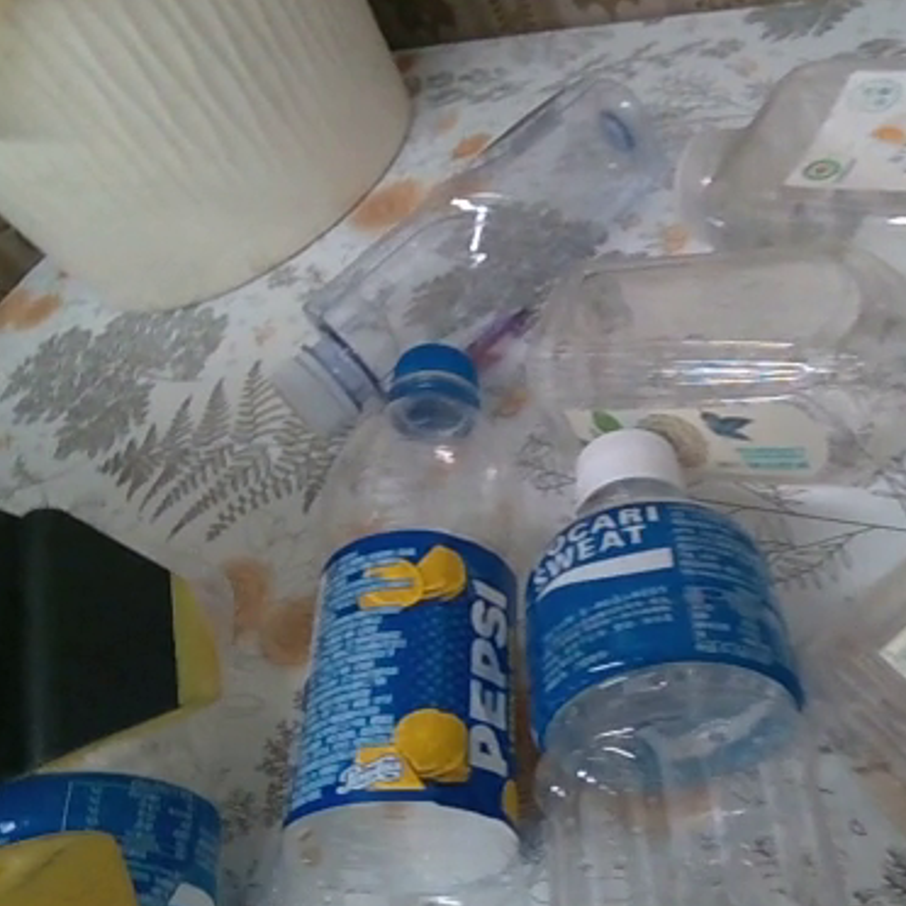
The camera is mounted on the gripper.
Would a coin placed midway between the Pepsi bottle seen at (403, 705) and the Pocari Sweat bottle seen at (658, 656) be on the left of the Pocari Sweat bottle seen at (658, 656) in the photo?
Yes.
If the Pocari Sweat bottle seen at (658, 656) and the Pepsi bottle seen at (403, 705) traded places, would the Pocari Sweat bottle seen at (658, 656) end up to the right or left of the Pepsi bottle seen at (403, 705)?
Left.
